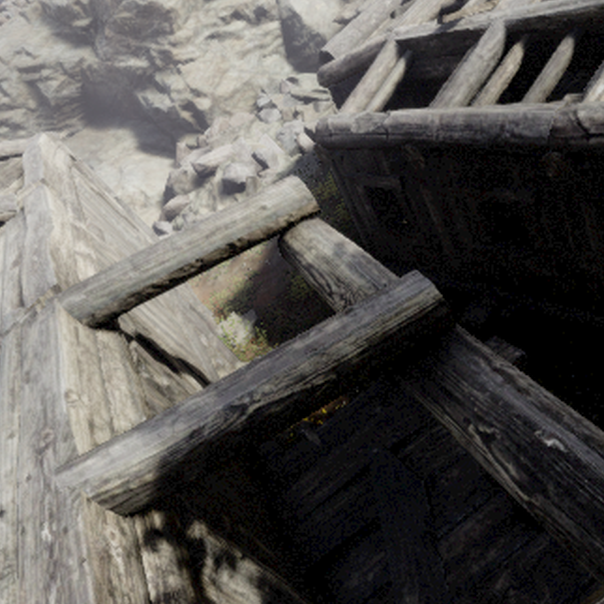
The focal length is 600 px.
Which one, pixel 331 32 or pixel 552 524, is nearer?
pixel 552 524

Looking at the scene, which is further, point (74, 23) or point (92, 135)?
point (92, 135)

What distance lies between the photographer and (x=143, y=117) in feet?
69.9

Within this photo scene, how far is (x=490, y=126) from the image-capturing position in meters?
7.38

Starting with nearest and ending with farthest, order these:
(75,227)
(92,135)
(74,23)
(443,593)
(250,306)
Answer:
1. (443,593)
2. (75,227)
3. (250,306)
4. (74,23)
5. (92,135)

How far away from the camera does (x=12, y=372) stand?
4536 millimetres

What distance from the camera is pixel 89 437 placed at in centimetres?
375

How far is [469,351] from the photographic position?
3643 mm

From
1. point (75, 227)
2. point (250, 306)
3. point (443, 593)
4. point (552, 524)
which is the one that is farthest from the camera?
point (250, 306)

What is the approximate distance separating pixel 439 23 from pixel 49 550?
9.30 metres

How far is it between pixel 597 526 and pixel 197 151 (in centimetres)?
1755

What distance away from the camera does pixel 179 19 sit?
18.9 metres

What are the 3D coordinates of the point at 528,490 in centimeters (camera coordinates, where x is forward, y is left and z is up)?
(285, -108, -91)

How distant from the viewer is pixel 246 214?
5388 mm

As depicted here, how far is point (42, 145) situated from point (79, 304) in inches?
317

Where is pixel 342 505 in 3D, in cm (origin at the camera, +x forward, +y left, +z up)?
(587, -40, -203)

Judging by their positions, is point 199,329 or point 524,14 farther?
point 199,329

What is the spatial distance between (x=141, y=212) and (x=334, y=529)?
14.8 m

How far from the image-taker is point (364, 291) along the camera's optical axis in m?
4.49

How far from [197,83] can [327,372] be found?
17.5 m

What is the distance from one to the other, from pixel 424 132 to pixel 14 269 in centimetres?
549

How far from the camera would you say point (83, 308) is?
5.09m

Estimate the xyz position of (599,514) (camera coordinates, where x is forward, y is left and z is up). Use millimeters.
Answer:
(2499, -1244, -897)
